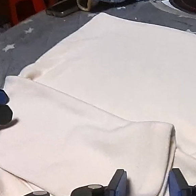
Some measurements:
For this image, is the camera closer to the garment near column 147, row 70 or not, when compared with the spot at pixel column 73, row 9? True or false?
True
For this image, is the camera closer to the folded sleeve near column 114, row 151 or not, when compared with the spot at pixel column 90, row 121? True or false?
True
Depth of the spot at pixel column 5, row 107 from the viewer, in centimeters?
23.0 cm
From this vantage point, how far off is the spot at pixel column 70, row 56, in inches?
13.0 in
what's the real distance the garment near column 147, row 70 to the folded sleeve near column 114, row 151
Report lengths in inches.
4.8 in
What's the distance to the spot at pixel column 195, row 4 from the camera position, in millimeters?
445 mm
